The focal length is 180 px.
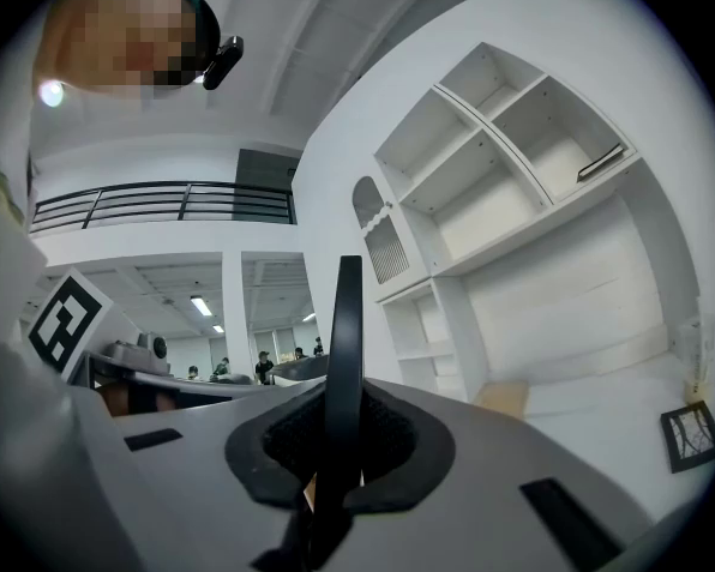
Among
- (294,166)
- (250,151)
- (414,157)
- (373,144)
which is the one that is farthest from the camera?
(294,166)

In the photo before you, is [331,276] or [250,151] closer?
[331,276]

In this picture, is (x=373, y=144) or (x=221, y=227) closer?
(x=373, y=144)

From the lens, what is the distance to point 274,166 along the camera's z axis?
3494 millimetres

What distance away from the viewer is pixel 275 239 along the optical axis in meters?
2.206

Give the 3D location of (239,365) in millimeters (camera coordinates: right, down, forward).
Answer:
(-1098, 745, 1420)

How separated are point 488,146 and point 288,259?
2429mm

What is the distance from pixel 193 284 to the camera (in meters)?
2.466

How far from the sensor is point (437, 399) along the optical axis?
0.071 meters

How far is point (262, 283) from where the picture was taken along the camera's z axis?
10.006 ft

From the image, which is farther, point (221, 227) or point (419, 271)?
point (221, 227)

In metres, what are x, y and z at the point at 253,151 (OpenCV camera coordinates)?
(-2.145, -2.854, 2.963)

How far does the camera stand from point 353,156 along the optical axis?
135.1cm

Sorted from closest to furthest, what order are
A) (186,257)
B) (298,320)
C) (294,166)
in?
(186,257), (294,166), (298,320)

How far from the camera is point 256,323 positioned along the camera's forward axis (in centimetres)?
477.6

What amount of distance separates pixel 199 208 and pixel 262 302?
8.703 ft

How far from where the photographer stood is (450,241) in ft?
2.502

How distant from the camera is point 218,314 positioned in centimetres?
410.1

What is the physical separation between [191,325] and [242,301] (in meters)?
4.316

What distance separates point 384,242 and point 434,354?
1.553ft

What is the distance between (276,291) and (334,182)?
9.197 feet

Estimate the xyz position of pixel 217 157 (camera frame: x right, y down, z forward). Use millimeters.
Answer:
(-2629, -2479, 2470)

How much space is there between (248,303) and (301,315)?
170.3 centimetres
